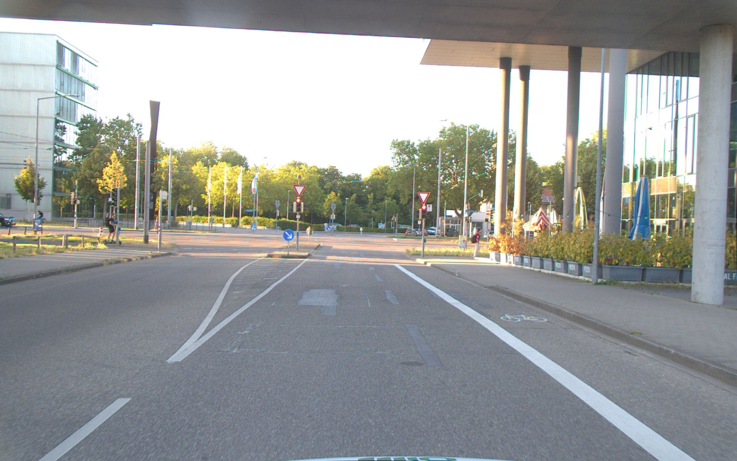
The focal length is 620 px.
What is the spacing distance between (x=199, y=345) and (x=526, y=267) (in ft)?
64.3

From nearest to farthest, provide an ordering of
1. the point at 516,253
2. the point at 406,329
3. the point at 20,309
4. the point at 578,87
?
the point at 406,329, the point at 20,309, the point at 516,253, the point at 578,87

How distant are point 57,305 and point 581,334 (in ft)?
31.8

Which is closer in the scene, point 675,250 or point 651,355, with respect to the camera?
point 651,355

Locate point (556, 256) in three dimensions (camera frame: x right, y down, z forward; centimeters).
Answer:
(639, 100, 2175)

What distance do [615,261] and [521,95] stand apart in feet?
63.7

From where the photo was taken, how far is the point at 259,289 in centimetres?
1540

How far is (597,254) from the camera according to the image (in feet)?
58.9

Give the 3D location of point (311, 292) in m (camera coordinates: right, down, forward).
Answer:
(-1.51, 1.52, 14.90)

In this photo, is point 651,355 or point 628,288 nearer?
point 651,355

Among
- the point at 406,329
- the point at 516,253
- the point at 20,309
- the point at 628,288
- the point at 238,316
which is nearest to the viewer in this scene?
the point at 406,329

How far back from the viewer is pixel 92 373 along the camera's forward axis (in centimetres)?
639

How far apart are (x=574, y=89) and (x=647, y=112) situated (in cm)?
615

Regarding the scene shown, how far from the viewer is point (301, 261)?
94.3ft

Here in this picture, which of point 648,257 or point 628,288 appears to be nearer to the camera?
point 628,288

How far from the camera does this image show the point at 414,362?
716 cm

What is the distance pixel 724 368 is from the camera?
6527 millimetres

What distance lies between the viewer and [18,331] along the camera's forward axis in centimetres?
903

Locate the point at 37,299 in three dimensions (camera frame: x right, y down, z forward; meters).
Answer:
(-7.16, 1.46, 13.16)

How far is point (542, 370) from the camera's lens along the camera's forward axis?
678 centimetres

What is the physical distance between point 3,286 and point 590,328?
1432 cm

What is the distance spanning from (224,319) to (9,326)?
3.17m

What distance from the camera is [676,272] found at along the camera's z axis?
17.9 metres
